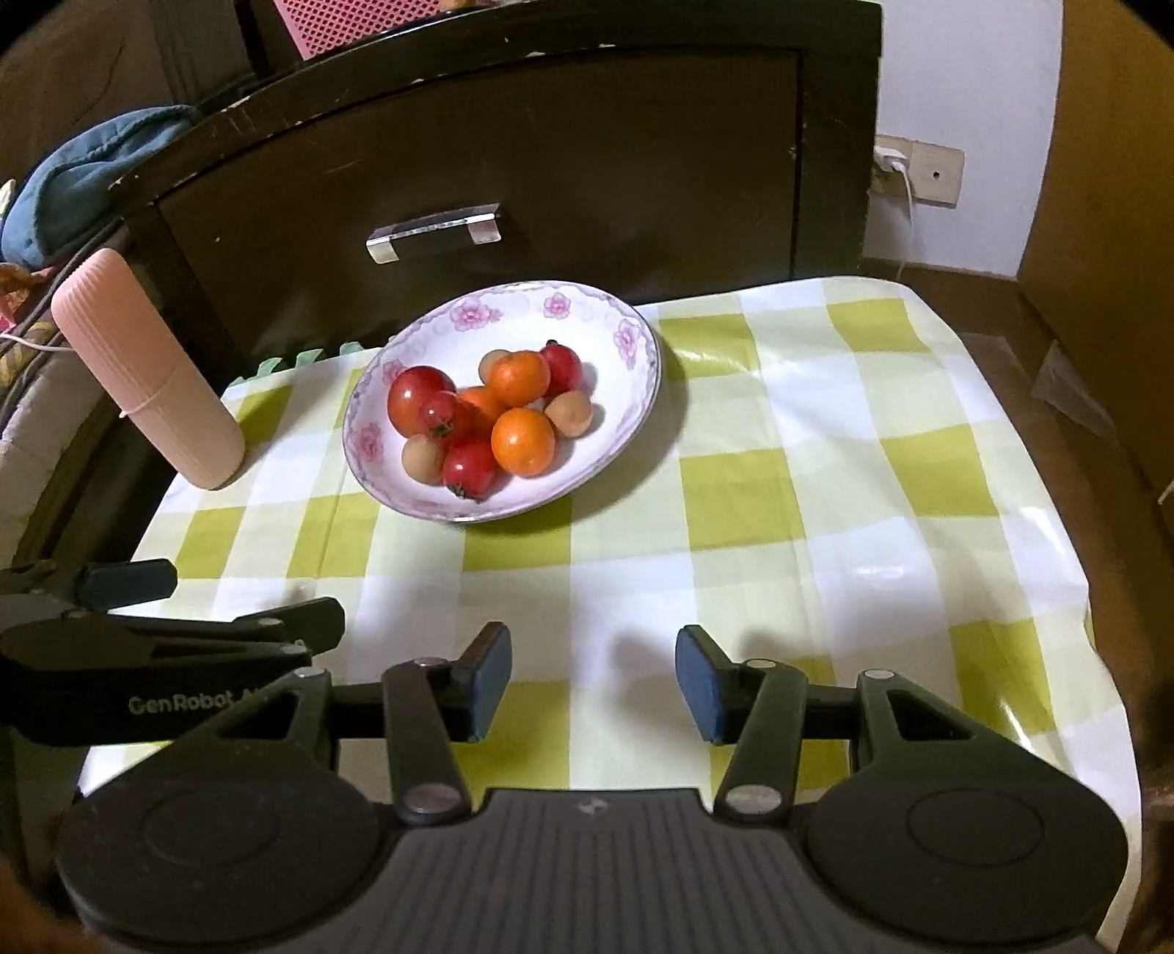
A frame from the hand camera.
### Is the cloth at pixel 825,492 more or less of a hazard to an arm working on the right side of the view than to one on the left?
more

### Which side of the pink ribbed tube at pixel 140,379 would I tap, right or left as seen in the image, to move it farther from the small fruit at pixel 523,435?
right

### With x increasing rightward in the image, would sorting the list [the small fruit at pixel 523,435, the pink ribbed tube at pixel 140,379] by ascending x leave it unchanged?
no

